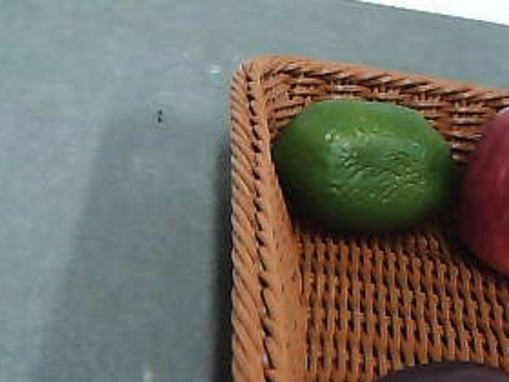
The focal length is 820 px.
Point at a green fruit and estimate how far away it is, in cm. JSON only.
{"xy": [362, 164], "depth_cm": 34.1}
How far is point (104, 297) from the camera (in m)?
0.329
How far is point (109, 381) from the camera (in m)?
0.290
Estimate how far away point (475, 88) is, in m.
0.401
